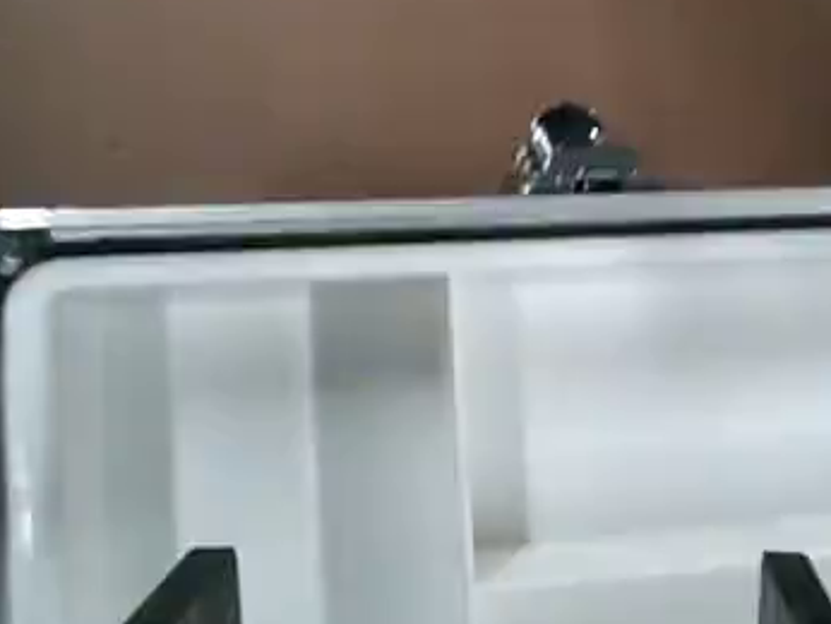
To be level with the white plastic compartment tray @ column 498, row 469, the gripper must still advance 8.2 cm.
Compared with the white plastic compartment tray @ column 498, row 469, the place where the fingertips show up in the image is lower.
